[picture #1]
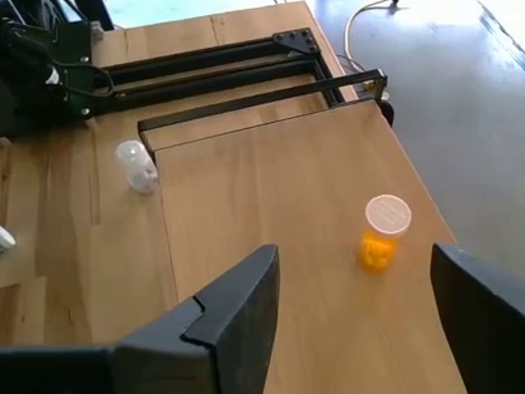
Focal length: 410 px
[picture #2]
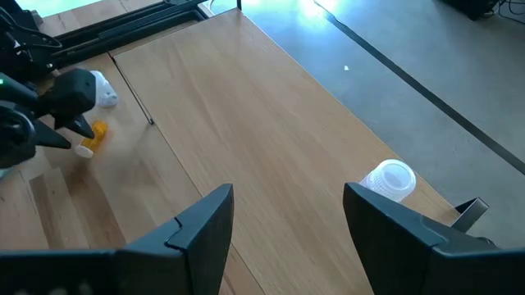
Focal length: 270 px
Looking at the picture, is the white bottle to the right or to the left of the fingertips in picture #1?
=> left
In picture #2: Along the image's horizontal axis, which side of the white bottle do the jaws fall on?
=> left
